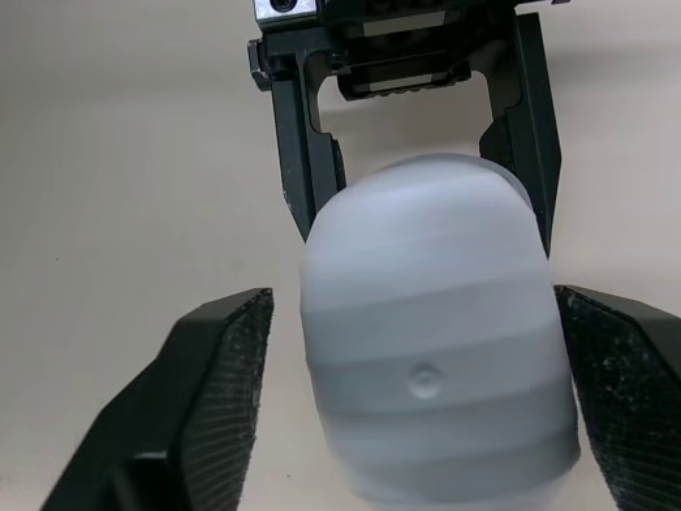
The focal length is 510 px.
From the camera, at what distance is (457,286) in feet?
0.264

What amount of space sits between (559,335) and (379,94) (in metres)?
0.104

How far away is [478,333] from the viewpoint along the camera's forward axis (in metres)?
0.079

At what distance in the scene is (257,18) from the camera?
12.3 centimetres

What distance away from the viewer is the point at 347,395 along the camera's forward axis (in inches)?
3.34

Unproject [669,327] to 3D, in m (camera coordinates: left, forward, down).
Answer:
(-0.047, 0.069, 0.010)

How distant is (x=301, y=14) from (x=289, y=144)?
0.031 meters

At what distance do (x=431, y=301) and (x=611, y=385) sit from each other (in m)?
0.030

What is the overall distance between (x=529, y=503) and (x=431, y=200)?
0.052m

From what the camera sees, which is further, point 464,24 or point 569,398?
point 464,24

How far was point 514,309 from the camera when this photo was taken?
8.0 centimetres

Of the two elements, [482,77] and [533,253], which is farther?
[482,77]

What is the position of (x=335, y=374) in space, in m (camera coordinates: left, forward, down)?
(0.001, 0.086, 0.020)

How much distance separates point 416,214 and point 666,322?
0.133 feet

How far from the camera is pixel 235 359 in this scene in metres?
0.080

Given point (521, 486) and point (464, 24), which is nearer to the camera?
point (521, 486)

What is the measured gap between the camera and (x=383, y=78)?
15.3 centimetres

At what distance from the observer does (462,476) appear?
0.255 ft

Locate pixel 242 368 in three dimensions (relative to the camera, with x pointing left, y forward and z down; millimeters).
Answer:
(16, 84, 19)

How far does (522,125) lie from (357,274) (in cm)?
7.0

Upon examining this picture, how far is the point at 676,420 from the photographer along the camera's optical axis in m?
0.061
